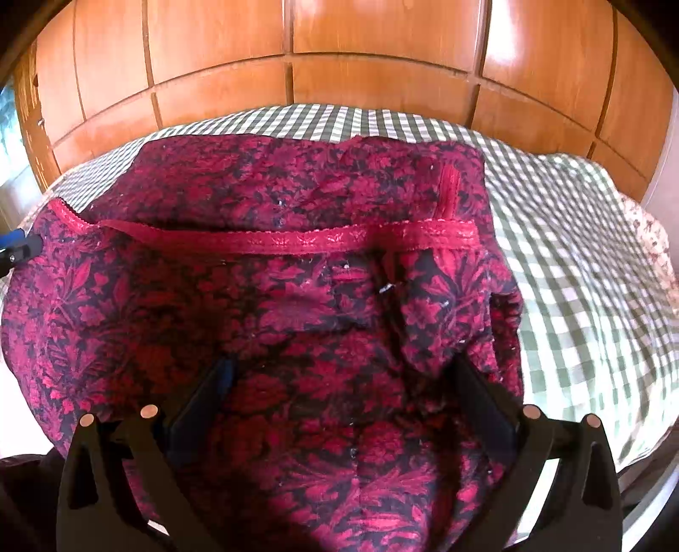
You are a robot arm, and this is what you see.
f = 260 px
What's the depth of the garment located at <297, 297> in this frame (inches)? About 4.8 inches.
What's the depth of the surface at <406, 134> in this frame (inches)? About 14.2 inches.
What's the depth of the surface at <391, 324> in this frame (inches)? About 4.4 inches.
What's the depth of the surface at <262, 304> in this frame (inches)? About 4.6 inches.
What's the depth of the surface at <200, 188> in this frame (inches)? About 6.1 inches.
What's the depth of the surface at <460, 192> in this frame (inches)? About 6.6 inches.
